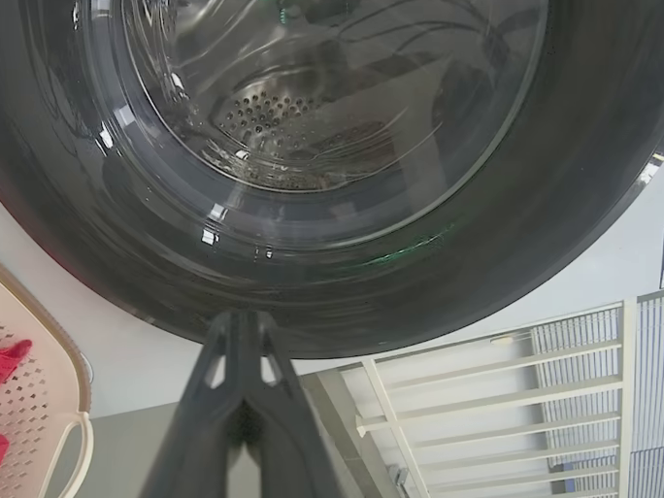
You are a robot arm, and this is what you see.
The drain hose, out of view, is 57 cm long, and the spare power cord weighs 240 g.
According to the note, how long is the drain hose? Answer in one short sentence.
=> The drain hose is 57 cm long.
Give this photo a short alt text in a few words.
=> Round glass door of a front-loading washer
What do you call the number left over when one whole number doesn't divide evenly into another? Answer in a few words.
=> The remainder
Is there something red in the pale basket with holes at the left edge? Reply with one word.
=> Yes
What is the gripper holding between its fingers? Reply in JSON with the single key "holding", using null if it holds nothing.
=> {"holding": null}
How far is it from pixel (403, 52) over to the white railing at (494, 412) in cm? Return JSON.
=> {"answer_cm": 160.7}
